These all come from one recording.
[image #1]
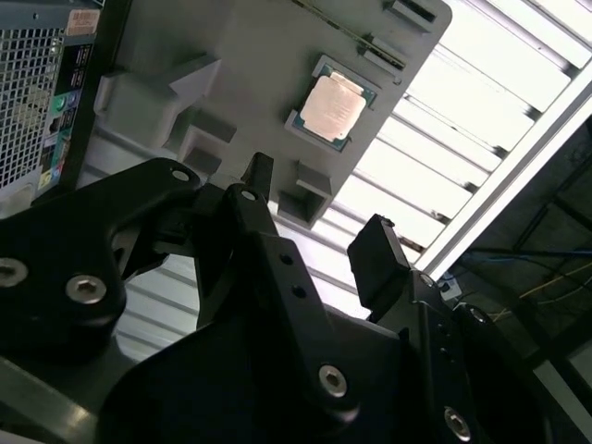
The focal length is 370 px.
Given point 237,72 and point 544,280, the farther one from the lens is point 544,280.
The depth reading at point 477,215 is 36 cm.
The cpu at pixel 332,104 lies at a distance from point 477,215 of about 19 cm.
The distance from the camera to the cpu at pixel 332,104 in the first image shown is 29 cm.
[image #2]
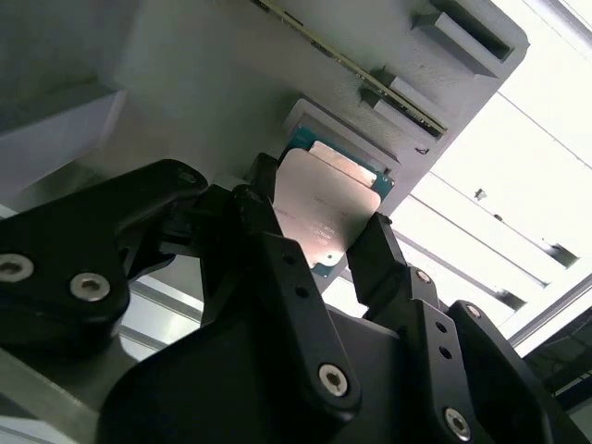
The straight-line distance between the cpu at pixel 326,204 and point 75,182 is 13 cm.
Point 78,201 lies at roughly 8 cm from the camera.
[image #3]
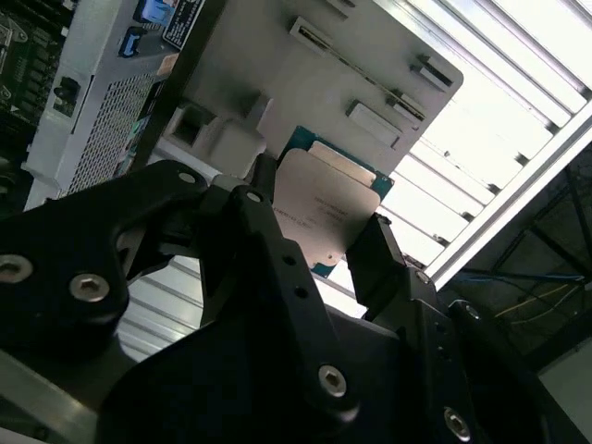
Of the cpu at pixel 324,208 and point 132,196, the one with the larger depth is the cpu at pixel 324,208.
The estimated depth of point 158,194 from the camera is 9 cm.
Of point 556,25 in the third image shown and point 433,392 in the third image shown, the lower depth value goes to point 433,392 in the third image shown.
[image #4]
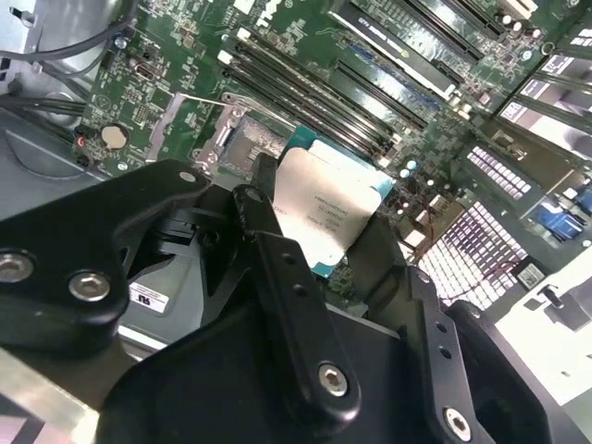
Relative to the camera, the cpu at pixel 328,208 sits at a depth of 14 cm.
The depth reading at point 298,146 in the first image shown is 32 cm.
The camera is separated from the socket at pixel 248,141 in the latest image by 31 cm.
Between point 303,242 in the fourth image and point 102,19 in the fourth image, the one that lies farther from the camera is point 102,19 in the fourth image.
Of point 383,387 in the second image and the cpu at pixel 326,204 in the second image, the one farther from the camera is the cpu at pixel 326,204 in the second image.
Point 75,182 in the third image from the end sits 19 cm from the camera.
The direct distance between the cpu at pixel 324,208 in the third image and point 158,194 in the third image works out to 7 cm.
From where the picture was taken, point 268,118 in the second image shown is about 17 cm away.
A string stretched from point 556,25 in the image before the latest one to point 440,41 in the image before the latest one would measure 10 cm.
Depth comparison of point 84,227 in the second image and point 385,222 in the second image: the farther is point 385,222 in the second image.
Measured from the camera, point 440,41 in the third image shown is 33 cm away.
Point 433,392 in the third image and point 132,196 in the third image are 8 cm apart.
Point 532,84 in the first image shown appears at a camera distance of 30 cm.
